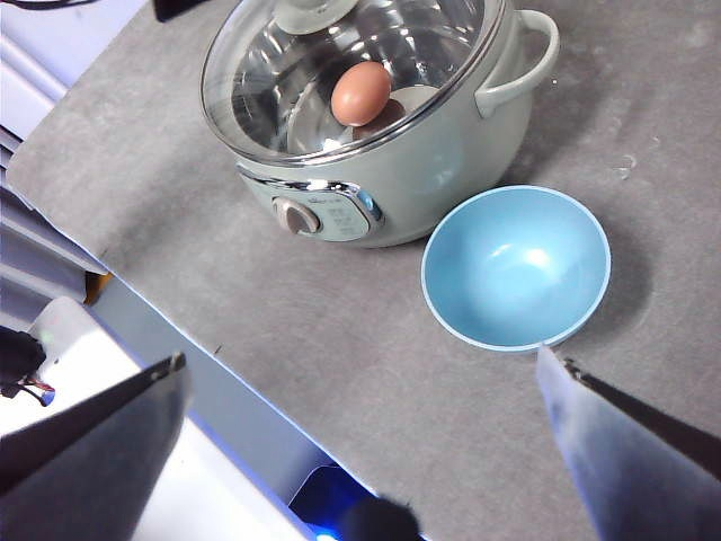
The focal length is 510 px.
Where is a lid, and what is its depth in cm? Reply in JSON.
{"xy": [272, 89], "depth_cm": 45.6}
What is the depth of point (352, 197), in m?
0.351
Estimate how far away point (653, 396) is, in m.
0.324
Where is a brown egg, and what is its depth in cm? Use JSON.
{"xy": [361, 91], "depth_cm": 42.1}
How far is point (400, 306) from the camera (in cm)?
41.8
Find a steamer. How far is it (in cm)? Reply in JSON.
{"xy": [393, 180], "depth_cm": 34.6}
